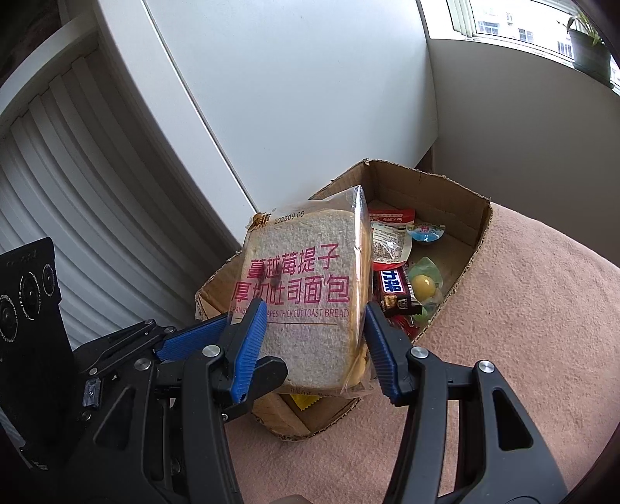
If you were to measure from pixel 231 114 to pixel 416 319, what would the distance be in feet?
0.835

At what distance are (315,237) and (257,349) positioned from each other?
62mm

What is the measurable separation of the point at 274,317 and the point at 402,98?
49.5 cm

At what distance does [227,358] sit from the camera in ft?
0.243

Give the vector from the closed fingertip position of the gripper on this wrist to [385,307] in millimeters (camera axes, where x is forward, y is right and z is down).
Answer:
(45, 56, 12)

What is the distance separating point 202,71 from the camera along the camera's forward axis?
0.160m

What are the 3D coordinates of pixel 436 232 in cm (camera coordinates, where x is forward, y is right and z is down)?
(21.9, 12.7, -1.2)

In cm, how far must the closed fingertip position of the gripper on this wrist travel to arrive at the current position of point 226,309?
15.1

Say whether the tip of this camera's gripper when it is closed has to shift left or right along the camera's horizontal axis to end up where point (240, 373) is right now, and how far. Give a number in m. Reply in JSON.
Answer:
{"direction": "left", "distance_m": 0.026}

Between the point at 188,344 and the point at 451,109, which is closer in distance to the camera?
the point at 188,344

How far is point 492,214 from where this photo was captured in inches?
6.48

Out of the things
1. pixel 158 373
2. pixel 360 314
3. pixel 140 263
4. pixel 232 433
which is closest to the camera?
pixel 158 373

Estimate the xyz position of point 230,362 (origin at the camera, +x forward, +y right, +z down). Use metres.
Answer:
(0.073, -0.028, 0.041)

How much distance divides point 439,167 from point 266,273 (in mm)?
782

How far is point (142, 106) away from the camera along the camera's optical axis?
0.136 metres

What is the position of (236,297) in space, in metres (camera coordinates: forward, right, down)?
(0.136, -0.045, 0.032)

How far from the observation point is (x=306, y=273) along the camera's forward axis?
0.119m

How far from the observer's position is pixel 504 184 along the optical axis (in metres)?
0.542

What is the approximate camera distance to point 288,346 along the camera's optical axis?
0.365 ft

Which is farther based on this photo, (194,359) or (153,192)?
(153,192)

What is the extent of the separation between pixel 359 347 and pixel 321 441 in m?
0.124

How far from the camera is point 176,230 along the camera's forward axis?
1.070 feet

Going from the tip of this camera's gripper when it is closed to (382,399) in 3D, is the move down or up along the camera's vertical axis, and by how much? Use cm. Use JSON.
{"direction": "down", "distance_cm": 8.9}

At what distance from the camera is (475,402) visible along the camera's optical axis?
51 mm

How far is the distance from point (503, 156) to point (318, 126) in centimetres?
59.2

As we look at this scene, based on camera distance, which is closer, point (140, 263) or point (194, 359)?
point (194, 359)

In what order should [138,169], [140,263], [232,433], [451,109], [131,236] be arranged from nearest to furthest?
1. [232,433]
2. [138,169]
3. [131,236]
4. [140,263]
5. [451,109]
